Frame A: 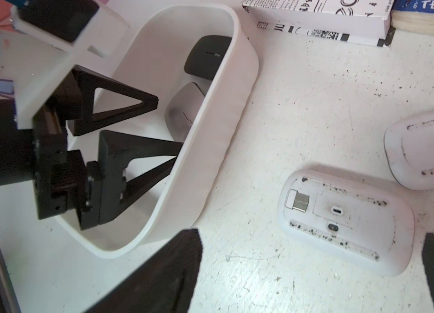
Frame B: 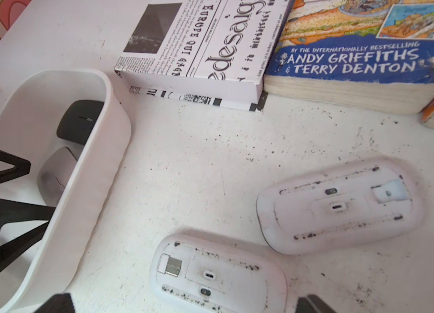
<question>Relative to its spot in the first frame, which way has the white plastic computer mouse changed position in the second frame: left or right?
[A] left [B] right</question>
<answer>A</answer>
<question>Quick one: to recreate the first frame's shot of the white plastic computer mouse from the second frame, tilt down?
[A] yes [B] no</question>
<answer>A</answer>
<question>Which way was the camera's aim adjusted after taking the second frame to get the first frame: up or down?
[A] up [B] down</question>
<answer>B</answer>
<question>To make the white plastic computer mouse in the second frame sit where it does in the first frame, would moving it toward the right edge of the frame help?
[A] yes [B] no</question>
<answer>A</answer>
